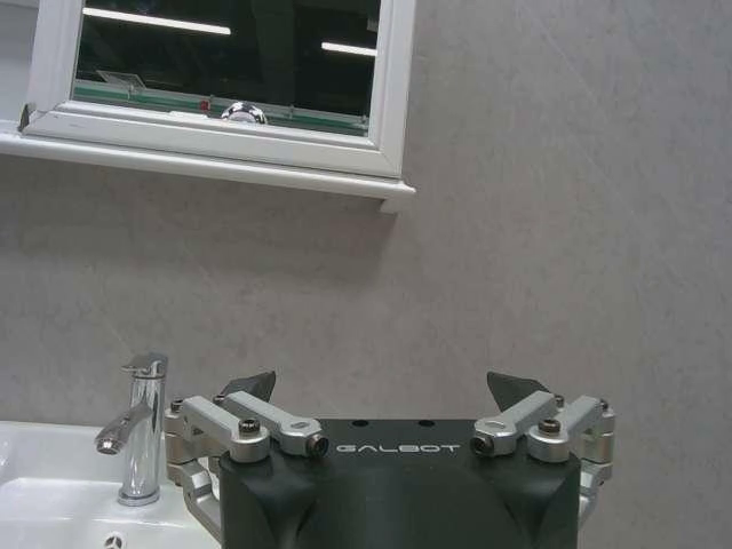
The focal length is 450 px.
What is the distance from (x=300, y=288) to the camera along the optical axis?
2.176 ft

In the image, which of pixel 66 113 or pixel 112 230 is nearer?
pixel 66 113

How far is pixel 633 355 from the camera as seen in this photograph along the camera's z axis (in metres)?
0.698

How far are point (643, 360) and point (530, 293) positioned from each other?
21.3cm

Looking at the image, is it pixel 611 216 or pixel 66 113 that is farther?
pixel 611 216

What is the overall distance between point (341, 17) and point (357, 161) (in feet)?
0.697

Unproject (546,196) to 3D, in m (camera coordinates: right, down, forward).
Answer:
(0.290, -0.129, 0.698)

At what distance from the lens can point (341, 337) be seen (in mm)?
665

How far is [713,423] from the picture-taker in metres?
0.704

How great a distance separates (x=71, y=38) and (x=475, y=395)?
726 millimetres

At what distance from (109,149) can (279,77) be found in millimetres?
235

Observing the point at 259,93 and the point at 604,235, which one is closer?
the point at 259,93

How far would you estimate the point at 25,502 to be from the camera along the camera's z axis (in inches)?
21.29

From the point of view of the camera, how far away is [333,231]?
26.37 inches

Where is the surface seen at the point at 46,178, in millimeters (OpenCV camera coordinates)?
(-456, -144, 642)

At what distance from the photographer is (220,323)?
0.652 m

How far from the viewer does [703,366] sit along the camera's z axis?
0.707 meters

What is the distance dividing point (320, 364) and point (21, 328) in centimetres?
43.0

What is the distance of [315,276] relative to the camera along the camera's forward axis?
0.666 metres

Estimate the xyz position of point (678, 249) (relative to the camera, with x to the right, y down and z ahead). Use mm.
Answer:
(511, -46, 712)

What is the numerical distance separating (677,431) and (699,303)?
207mm
